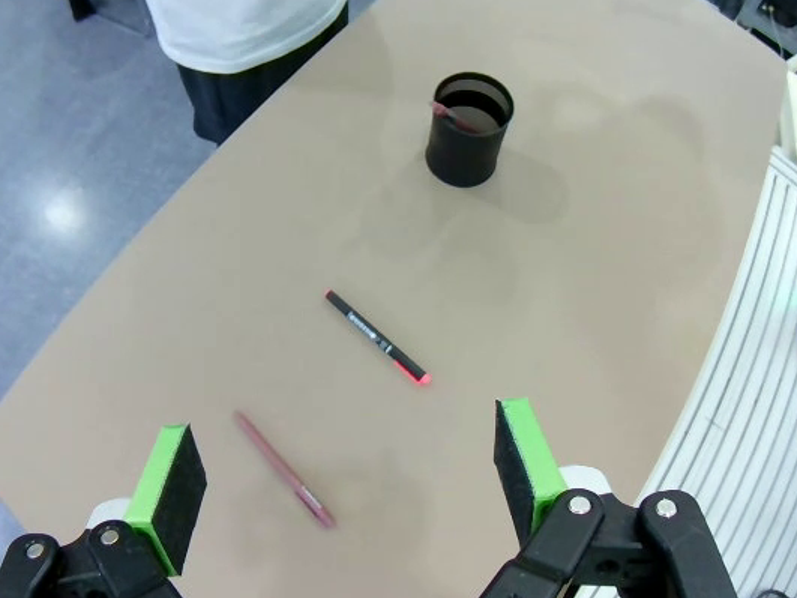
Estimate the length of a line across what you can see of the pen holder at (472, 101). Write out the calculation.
True size: about 7.5 cm
Edge pixels: (431, 124), (504, 135)
Size in pixels = sqrt((504 - 431)^2 + (135 - 124)^2) = 74 px
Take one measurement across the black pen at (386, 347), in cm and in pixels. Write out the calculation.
True size: about 13.5 cm
Edge pixels: (326, 294), (428, 383)
Size in pixels = sqrt((428 - 326)^2 + (383 - 294)^2) = 135 px
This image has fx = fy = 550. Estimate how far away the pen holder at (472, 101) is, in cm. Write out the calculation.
Distance from the camera = focal length * true size / size in pixels = 550 * 7.5 / 74 = 55.7 cm
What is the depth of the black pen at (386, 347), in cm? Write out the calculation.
Distance from the camera = focal length * true size / size in pixels = 550 * 13.5 / 135 = 55.0 cm
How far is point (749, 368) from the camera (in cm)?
61.6
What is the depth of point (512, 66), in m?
0.66
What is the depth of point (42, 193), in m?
1.76
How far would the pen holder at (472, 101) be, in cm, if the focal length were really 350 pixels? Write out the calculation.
Distance from the camera = focal length * true size / size in pixels = 350 * 7.5 / 74 = 35.5 cm
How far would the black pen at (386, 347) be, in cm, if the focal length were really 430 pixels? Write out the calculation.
Distance from the camera = focal length * true size / size in pixels = 430 * 13.5 / 135 = 43.0 cm
